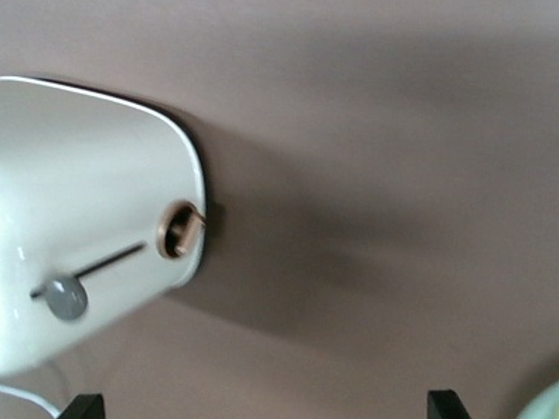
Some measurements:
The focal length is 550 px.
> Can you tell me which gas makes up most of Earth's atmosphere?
Nitrogen
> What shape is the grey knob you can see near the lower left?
Round
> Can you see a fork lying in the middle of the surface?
No
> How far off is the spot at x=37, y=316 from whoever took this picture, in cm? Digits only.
28.0
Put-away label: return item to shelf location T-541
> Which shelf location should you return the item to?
T-541
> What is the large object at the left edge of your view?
A toaster
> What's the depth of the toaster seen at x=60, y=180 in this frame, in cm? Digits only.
28.4
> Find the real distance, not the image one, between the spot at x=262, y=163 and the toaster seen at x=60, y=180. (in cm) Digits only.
12.9
